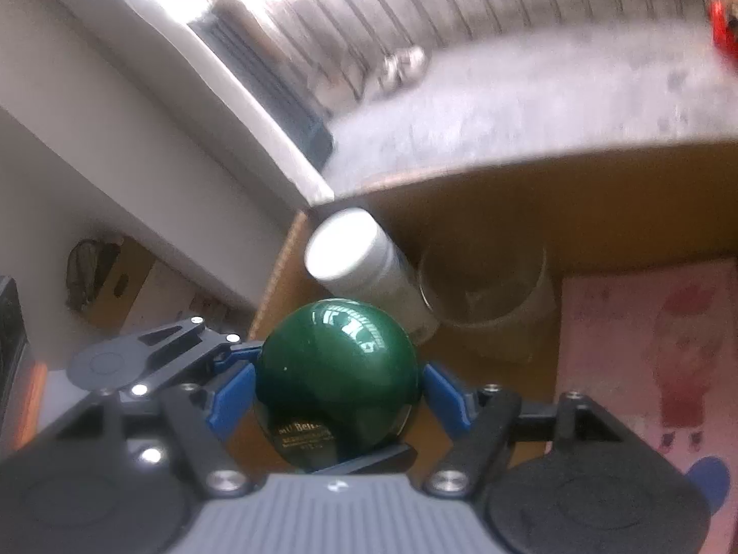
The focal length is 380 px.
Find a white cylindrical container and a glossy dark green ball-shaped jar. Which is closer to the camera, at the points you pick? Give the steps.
White cylindrical container: pixel (357, 260), depth ≈ 21.1 cm
Glossy dark green ball-shaped jar: pixel (336, 372), depth ≈ 13.2 cm
Comparison: 13.2 < 21.1
Closer: glossy dark green ball-shaped jar
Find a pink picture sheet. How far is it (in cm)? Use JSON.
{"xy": [651, 366], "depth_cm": 16.7}
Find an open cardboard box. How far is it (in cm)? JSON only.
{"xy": [560, 178], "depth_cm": 16.0}
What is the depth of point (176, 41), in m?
0.697
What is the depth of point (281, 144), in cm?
107.6
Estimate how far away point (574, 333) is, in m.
0.212
